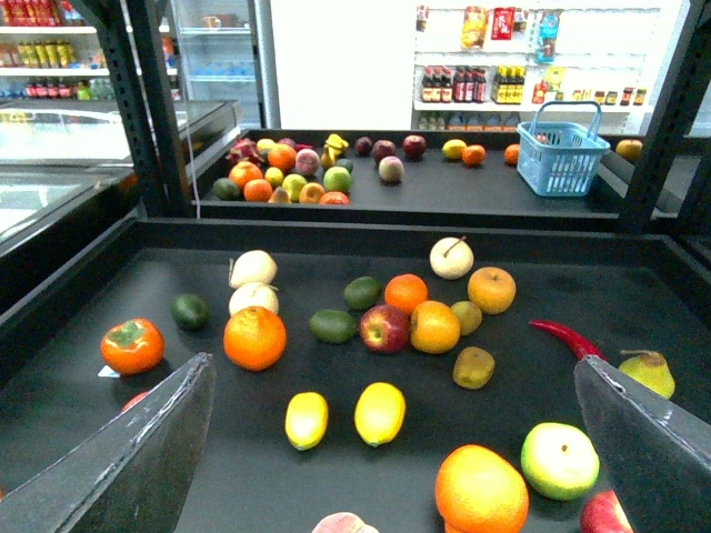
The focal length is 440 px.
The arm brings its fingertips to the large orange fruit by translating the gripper 119 mm right, 351 mm down and 202 mm forward.
